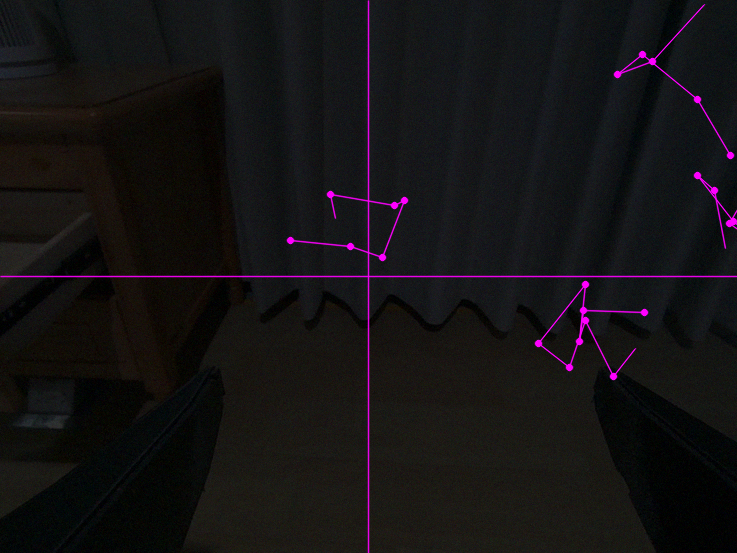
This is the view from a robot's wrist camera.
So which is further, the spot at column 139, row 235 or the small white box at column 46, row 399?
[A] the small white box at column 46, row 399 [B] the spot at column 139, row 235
A
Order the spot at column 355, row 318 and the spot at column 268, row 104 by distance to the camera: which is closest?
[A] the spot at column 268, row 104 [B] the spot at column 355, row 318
A
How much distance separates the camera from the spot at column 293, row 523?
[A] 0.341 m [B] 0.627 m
B
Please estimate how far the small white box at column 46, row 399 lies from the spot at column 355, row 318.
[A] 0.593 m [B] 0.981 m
A
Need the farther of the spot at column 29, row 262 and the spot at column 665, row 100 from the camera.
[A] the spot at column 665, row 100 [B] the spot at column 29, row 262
A
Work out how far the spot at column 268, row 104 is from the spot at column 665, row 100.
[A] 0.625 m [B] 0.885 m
A
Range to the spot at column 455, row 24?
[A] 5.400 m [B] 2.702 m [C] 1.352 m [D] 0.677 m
D
